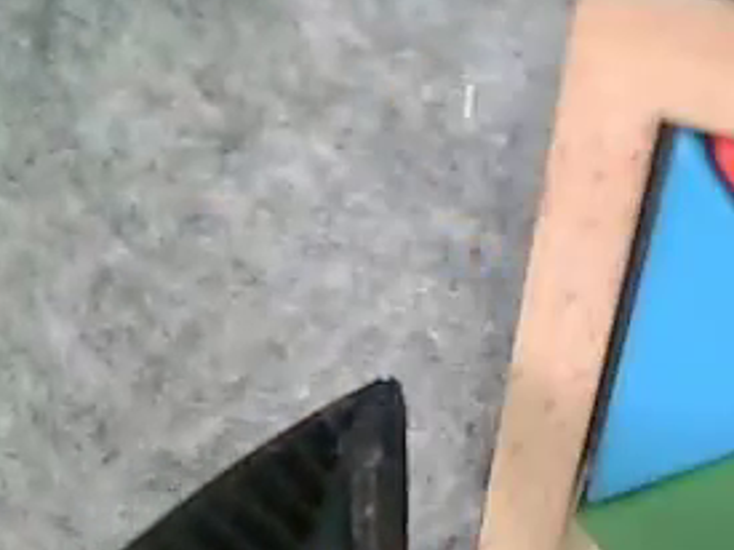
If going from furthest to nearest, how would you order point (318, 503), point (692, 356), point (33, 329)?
point (33, 329), point (692, 356), point (318, 503)

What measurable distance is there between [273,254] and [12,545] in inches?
3.21

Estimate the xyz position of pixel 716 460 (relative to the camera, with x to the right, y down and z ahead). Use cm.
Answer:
(4.2, 2.3, 14.5)

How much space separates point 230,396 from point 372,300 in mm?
29

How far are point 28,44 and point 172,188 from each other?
0.99 inches

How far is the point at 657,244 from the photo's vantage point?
134 millimetres

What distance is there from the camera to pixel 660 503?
151 mm

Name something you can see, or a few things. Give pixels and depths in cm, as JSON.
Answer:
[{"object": "wooden tray", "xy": [559, 369], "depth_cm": 14.9}]

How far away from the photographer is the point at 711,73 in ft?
0.406

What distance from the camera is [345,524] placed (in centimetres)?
11.9

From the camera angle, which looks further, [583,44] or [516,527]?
[516,527]

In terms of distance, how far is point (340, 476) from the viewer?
0.118m

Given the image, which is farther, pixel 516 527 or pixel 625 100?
pixel 516 527

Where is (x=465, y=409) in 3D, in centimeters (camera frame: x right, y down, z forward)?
(1.3, 1.8, 16.4)

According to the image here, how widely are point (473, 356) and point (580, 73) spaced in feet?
0.148

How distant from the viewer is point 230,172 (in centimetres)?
15.7

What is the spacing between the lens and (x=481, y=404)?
0.535 feet

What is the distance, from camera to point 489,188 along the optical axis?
146 mm
